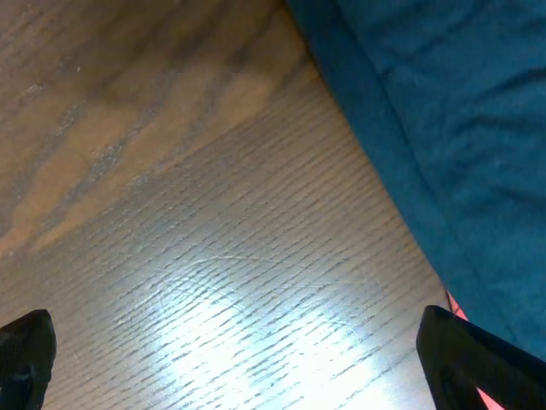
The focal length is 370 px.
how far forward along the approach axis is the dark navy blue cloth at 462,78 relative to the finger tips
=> 9.7 cm from the fingertips.
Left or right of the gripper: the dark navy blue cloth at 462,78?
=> Right, as far as I can tell.
